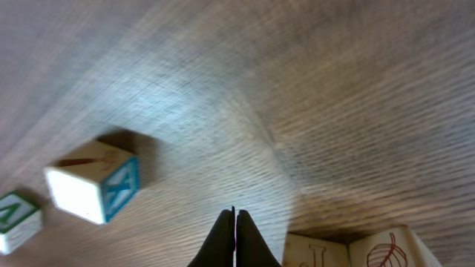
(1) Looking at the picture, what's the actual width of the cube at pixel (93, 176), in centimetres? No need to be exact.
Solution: 4 cm
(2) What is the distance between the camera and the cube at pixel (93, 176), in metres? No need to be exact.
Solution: 0.11 m
